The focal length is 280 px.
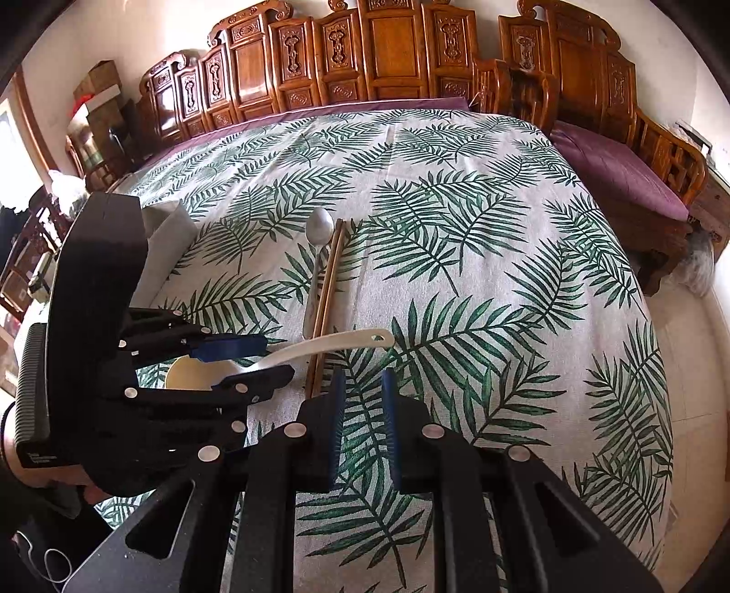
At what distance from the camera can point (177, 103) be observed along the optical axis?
1.076 meters

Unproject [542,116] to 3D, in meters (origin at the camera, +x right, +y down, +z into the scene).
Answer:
(0.449, -0.482, 0.473)

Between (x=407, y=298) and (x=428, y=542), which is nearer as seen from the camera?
(x=428, y=542)

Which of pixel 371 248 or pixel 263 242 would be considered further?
pixel 263 242

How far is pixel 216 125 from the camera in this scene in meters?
1.165

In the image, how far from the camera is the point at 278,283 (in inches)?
9.60

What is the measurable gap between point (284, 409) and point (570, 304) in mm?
240

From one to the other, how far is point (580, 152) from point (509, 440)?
2.683ft

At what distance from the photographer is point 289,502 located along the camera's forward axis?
53 millimetres

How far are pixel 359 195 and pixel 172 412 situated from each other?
28.7 centimetres

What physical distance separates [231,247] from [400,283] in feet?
0.644

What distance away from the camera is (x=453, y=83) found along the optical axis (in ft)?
2.752

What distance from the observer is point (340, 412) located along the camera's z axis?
9.0cm

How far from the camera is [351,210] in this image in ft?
0.959

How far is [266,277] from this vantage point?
25.2 centimetres

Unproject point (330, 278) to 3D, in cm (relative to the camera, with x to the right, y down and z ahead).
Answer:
(-2.8, -2.5, 23.3)

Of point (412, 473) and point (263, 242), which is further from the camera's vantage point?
point (263, 242)

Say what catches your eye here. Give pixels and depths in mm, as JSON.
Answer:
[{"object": "leaf-print tablecloth", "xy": [479, 274], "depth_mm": 222}, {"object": "tray", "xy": [167, 233], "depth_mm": 266}]
